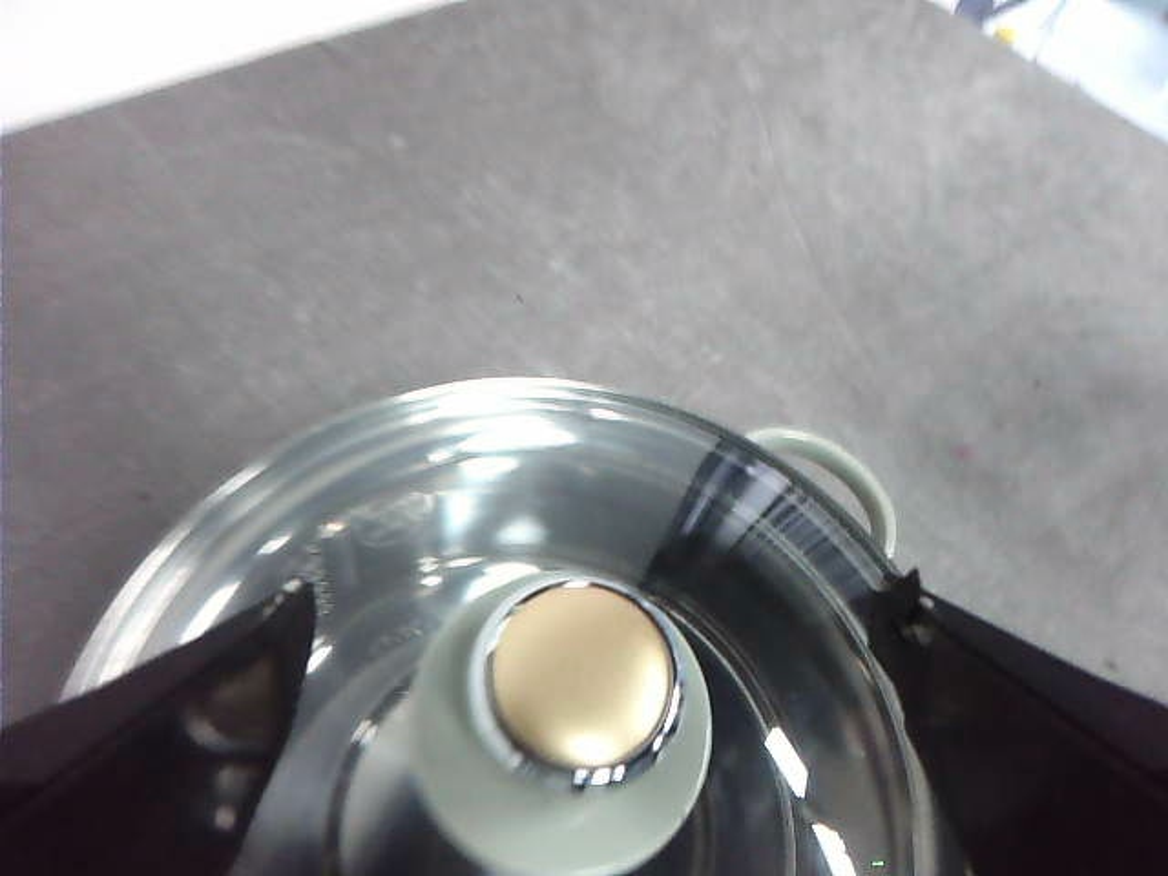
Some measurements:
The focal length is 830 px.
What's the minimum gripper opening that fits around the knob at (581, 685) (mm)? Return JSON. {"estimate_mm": 42}
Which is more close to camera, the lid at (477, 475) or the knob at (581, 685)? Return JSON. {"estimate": "knob"}
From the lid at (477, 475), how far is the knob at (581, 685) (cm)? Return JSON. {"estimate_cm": 13.1}
